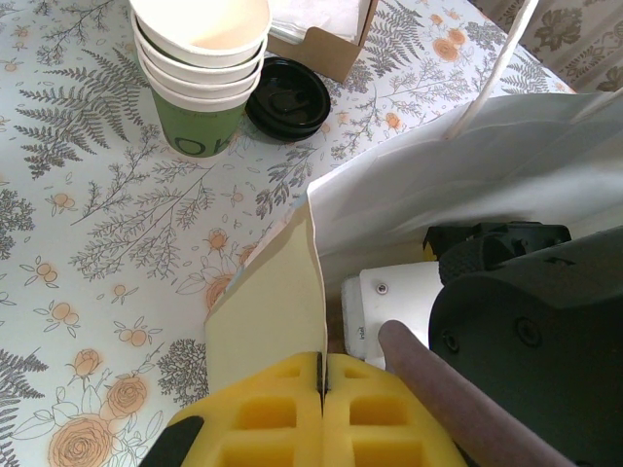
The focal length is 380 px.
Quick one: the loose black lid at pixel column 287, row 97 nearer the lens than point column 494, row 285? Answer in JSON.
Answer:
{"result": false}
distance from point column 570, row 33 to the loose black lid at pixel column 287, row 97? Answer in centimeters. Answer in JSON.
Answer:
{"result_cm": 52.8}
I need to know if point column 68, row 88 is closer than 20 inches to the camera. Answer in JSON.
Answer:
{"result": true}
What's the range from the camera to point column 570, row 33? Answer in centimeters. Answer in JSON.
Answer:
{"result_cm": 61.4}
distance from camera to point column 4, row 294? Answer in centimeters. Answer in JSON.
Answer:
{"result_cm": 28.5}
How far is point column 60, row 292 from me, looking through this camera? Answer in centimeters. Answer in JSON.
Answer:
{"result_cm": 29.7}
